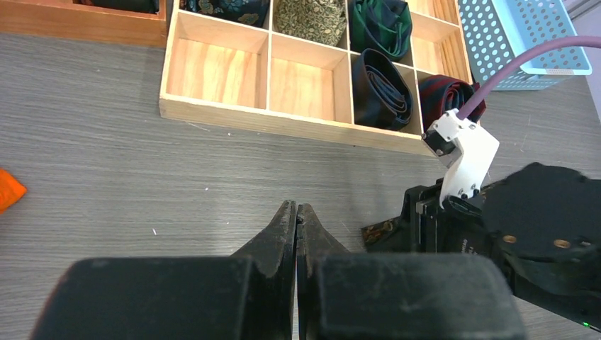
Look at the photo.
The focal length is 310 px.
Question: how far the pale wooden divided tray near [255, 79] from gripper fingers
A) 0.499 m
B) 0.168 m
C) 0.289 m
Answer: C)

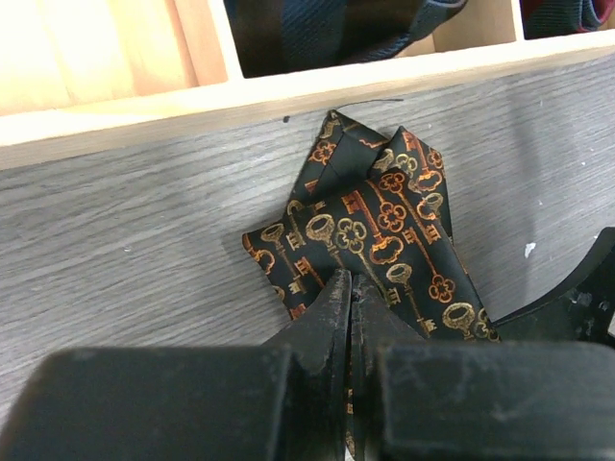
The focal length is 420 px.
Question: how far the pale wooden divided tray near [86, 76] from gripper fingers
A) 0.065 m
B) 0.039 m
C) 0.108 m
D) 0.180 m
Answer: C)

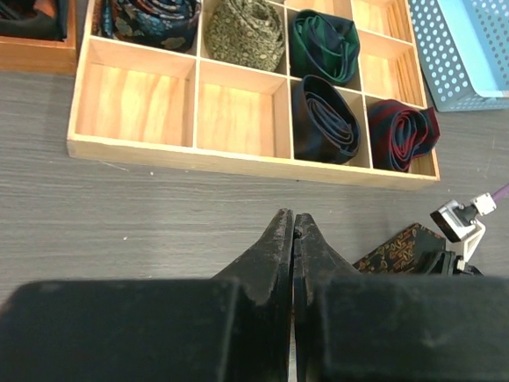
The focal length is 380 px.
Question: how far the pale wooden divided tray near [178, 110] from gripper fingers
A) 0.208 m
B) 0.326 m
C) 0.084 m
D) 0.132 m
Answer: B)

